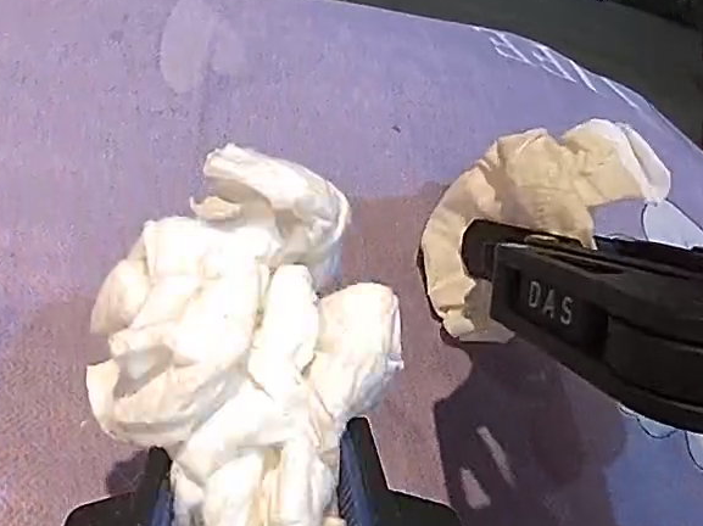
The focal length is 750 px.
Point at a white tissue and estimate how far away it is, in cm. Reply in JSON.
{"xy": [234, 369], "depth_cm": 12.5}
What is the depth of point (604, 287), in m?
0.125
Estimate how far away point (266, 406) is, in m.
0.123
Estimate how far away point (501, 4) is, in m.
1.934
